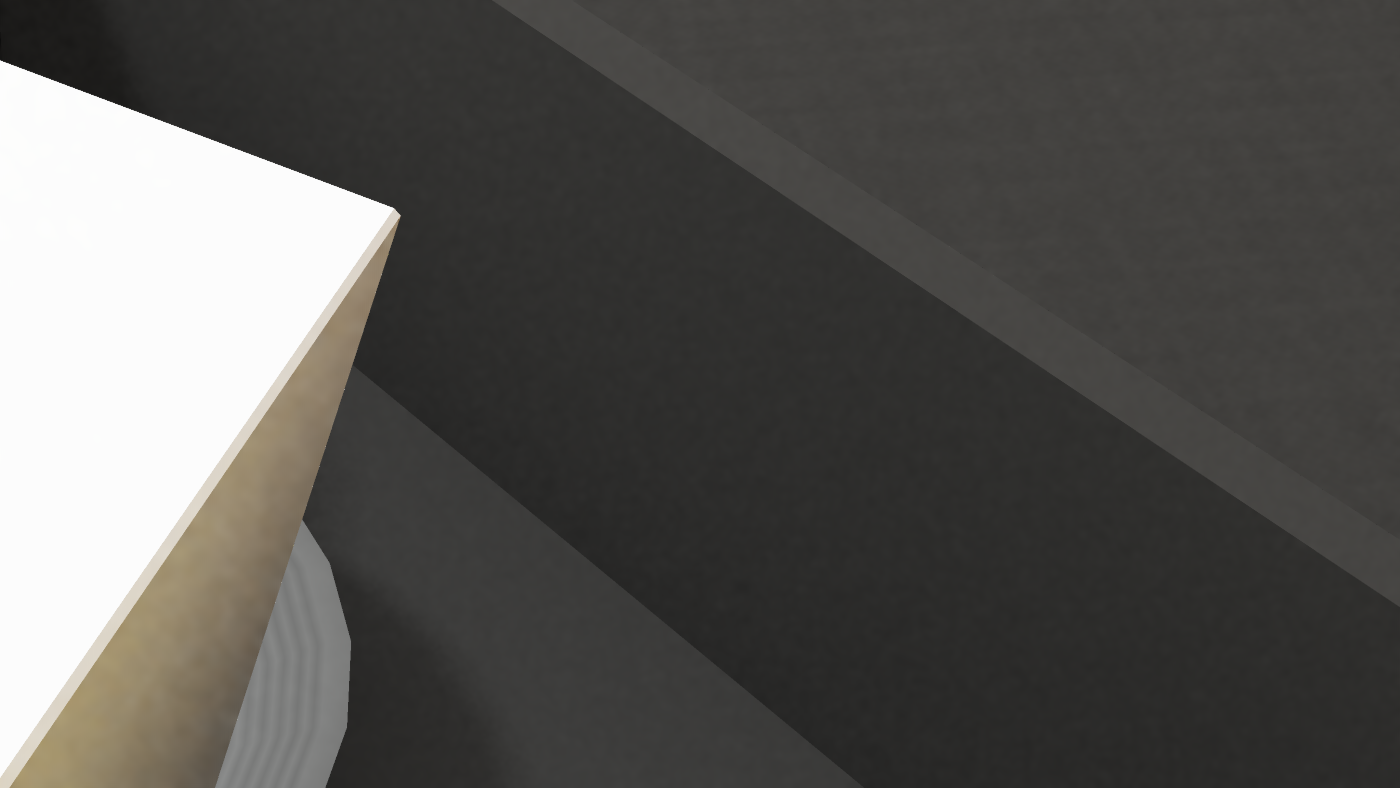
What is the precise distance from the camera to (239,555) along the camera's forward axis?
388 mm

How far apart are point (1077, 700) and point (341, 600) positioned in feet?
0.388

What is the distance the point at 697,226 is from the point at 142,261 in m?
0.122

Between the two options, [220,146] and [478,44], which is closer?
[220,146]

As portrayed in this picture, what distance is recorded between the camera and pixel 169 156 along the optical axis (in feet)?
1.341

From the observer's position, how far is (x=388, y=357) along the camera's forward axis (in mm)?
576

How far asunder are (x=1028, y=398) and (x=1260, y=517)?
3.8 centimetres

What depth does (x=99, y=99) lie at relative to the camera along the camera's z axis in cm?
41.6

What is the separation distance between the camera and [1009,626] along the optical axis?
18.17 inches

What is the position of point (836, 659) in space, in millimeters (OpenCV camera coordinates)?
(16, 32, 495)

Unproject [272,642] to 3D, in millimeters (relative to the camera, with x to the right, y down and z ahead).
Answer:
(-51, 30, 493)

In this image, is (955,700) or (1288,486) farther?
(955,700)

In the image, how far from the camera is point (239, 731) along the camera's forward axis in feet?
1.572

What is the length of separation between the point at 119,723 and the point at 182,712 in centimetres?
4.2

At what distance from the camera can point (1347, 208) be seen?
64.1cm

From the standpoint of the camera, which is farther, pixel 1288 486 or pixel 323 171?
pixel 323 171

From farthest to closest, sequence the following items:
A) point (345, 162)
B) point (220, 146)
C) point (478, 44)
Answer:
point (345, 162), point (478, 44), point (220, 146)

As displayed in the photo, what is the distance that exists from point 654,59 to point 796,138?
152mm

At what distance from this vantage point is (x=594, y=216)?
51.6cm

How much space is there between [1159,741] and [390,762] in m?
0.105

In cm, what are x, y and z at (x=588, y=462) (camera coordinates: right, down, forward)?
(-1.5, 0.9, 53.5)

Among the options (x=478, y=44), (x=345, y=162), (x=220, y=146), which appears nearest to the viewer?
(x=220, y=146)

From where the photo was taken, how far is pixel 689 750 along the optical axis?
1.655 feet
